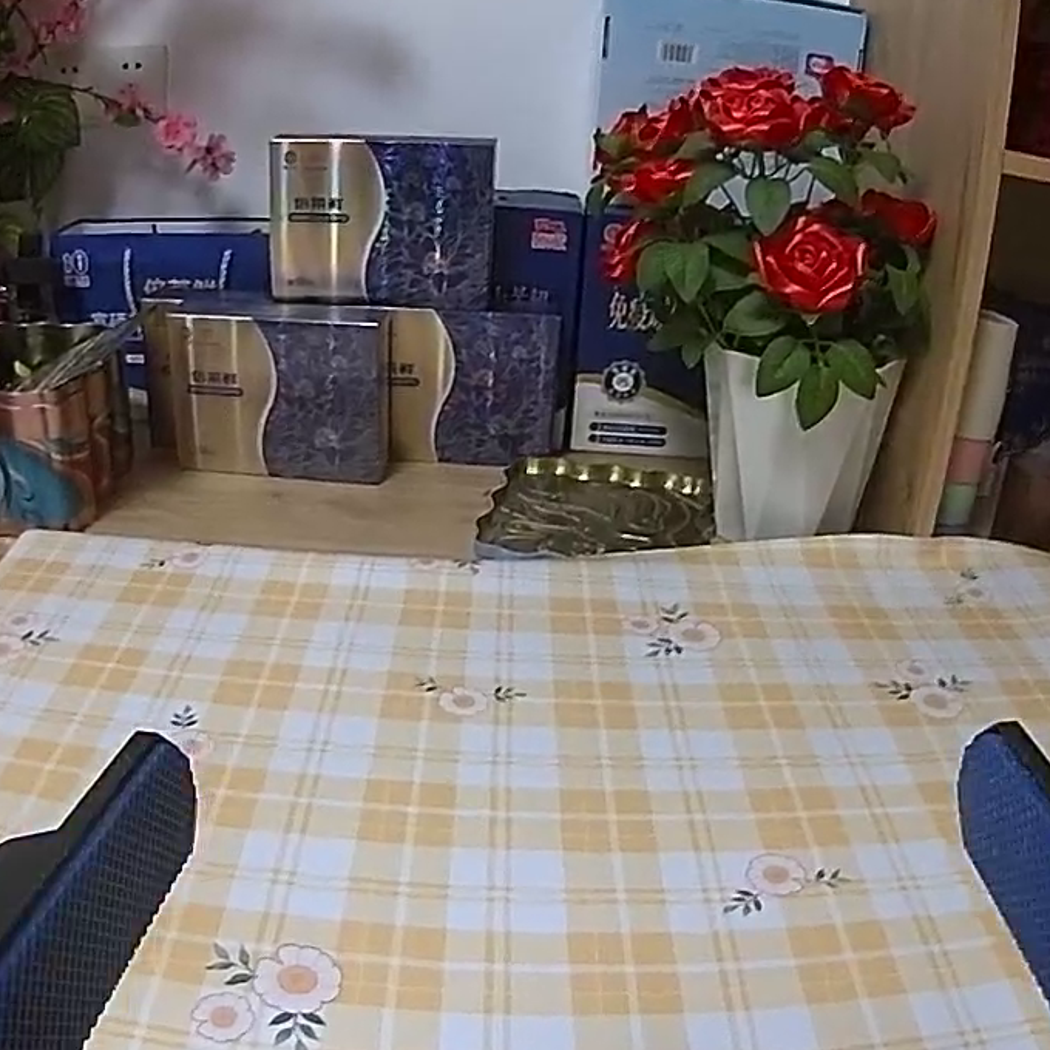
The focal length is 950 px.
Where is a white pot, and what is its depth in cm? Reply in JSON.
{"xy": [795, 460], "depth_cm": 77.4}
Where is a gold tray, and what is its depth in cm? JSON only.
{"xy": [593, 502], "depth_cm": 92.1}
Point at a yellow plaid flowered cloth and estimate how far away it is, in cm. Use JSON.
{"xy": [578, 826], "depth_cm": 47.7}
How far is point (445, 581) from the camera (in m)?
0.704
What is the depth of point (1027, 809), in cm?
9.0
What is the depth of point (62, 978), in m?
0.070
